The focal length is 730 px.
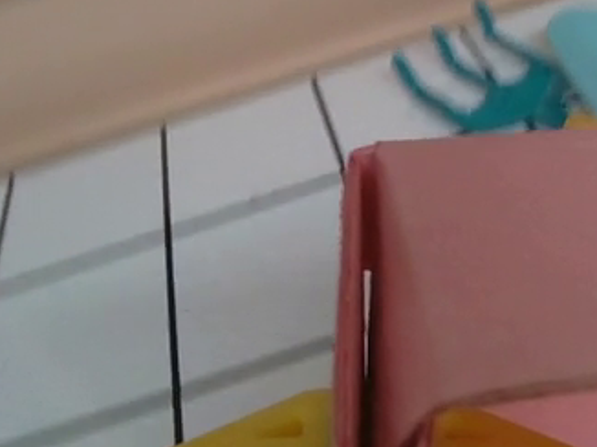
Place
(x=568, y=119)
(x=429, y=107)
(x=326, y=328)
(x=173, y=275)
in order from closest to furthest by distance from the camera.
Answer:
(x=326, y=328) → (x=568, y=119) → (x=173, y=275) → (x=429, y=107)

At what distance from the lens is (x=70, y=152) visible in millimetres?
473

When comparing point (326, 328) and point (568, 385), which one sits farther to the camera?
point (326, 328)

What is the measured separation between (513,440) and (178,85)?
43.4cm

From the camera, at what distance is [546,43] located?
413mm

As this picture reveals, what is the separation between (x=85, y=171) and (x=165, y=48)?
92 millimetres

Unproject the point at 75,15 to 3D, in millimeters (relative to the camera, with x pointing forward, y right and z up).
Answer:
(446, -135, 127)

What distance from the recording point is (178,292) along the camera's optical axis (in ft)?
1.191

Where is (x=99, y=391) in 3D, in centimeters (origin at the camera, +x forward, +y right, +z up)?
(33.6, -8.7, -7.3)

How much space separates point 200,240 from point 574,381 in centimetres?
33.6

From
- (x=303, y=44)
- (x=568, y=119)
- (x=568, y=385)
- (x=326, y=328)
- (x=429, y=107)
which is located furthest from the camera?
(x=303, y=44)

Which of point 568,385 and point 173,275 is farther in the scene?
point 173,275

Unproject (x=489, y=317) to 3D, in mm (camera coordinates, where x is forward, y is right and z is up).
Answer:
(61, 16, -8)

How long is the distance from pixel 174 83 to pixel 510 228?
43.3 cm

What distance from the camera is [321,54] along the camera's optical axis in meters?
0.474

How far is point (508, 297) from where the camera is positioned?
0.206ft

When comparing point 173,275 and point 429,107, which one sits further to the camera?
point 429,107

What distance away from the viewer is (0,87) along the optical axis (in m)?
0.468

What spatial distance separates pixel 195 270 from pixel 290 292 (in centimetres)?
5.5

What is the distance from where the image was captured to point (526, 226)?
0.231ft

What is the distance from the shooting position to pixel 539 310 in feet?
0.201

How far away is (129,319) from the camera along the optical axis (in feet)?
1.182

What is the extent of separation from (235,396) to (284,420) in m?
0.236
